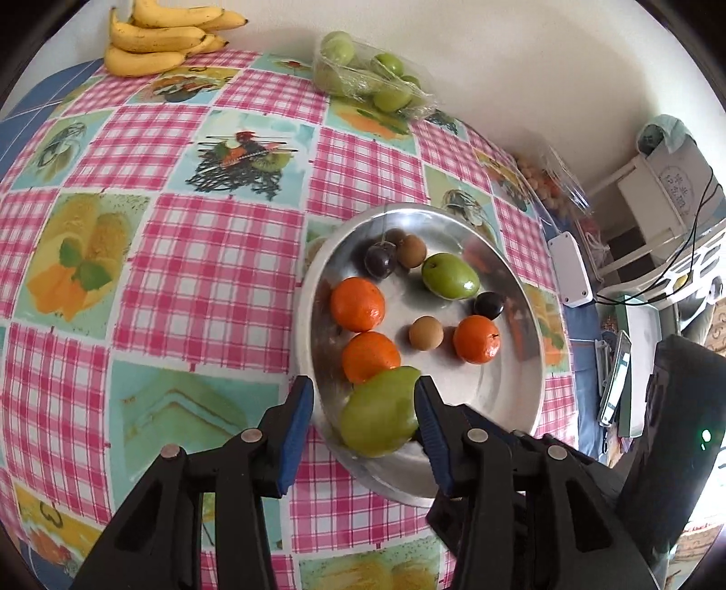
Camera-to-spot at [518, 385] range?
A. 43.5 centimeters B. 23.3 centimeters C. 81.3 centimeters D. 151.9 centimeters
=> B.
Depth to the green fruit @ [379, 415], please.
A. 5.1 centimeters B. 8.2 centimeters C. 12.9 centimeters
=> C.
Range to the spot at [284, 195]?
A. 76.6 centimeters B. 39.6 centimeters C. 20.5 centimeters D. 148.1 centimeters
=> C.
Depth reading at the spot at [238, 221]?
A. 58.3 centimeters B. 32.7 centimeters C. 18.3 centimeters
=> C.
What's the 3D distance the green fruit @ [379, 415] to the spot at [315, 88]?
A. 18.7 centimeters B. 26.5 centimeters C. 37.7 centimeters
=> C.
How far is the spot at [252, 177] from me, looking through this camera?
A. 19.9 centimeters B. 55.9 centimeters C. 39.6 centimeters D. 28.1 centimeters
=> A.
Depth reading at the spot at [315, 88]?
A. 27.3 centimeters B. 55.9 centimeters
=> A.
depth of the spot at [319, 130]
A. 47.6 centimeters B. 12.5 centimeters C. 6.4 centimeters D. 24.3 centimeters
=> D.
